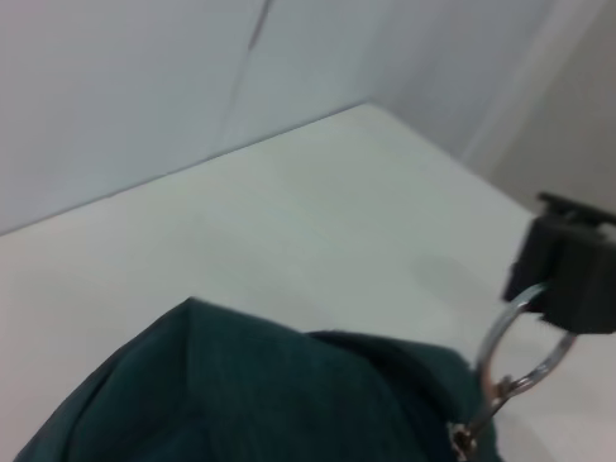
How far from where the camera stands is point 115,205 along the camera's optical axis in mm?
528

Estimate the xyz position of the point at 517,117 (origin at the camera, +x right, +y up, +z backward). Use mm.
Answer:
(350, 190, -1310)

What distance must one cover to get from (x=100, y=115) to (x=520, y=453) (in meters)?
0.34

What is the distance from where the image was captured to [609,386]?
59.1cm

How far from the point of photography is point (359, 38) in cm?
66.3

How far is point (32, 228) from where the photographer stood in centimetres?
48.2

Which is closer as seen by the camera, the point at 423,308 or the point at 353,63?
the point at 423,308

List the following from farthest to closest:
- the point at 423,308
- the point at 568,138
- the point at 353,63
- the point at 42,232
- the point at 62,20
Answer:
1. the point at 568,138
2. the point at 353,63
3. the point at 423,308
4. the point at 42,232
5. the point at 62,20

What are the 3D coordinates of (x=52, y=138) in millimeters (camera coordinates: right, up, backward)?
(-148, 53, -443)

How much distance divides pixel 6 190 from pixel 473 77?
2.231ft

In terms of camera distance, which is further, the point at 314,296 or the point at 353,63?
the point at 353,63

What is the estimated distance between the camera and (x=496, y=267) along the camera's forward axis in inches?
25.96

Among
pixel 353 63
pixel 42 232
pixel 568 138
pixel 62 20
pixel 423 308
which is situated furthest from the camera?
pixel 568 138

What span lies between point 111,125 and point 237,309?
0.462ft

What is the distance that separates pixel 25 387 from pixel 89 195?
15.9 cm

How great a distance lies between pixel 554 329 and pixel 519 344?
0.169 ft

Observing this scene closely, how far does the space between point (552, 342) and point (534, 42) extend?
1.915ft

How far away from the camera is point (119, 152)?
505 mm

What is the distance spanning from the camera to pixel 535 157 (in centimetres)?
136.8

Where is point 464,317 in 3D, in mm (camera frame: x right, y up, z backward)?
(118, -65, -588)

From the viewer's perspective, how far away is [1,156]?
42.1 cm

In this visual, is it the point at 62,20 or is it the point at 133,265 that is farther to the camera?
the point at 133,265

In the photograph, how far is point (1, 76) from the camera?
38.1 cm
